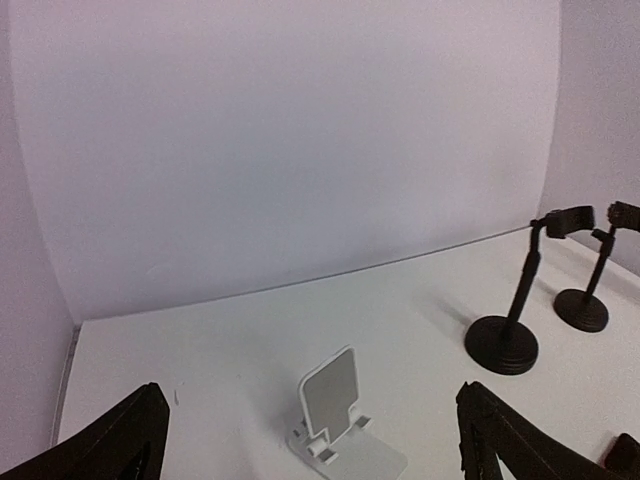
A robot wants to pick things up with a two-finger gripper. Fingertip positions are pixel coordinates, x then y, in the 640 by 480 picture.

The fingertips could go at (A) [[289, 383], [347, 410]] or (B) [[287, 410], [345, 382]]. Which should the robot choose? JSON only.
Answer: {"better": "A", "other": "finger_hits_object"}

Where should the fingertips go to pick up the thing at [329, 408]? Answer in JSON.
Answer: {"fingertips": [[287, 416], [368, 368]]}

